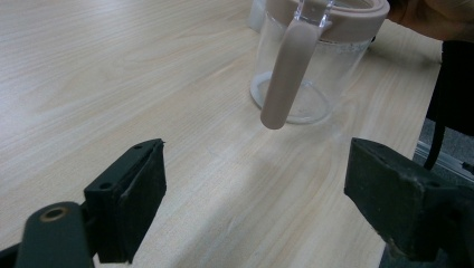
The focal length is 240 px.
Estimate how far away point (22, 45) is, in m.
0.228
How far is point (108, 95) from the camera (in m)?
0.200
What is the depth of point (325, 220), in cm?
15.3
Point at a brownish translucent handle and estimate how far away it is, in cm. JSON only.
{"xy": [302, 36], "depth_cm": 12.7}
